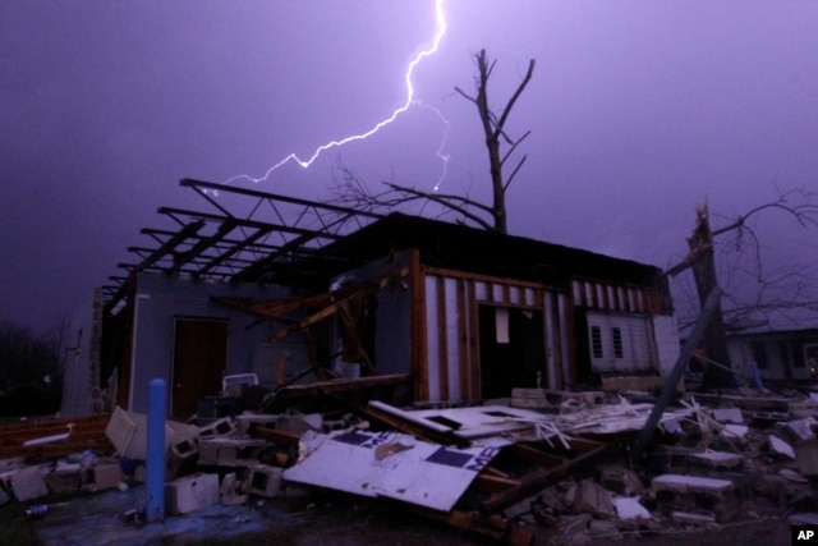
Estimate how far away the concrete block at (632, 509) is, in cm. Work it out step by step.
Edges: (616, 514), (650, 513)
Real size ≈ 33.1 cm
Size in pixels = sqrt((650 - 616)^2 + (514 - 513)^2) = 34 px
Focal length ≈ 540 px
Depth = focal length * real size / size in pixels = 540 * 33.1 / 34 = 525.7 cm
